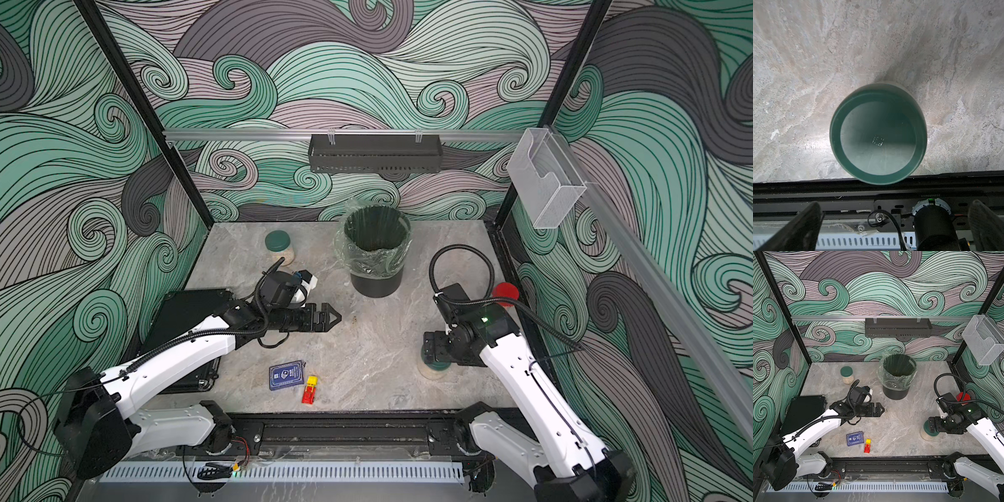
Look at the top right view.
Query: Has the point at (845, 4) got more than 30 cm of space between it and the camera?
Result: No.
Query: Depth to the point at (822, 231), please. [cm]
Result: About 30.5 cm.
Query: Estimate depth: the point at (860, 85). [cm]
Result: Somewhere near 22.9 cm.
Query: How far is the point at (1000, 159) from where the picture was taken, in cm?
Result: The depth is 23.8 cm.
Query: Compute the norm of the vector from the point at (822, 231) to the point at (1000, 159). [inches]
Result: Roughly 13.7 in in a straight line.
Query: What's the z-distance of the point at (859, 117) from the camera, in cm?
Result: The depth is 11.7 cm.
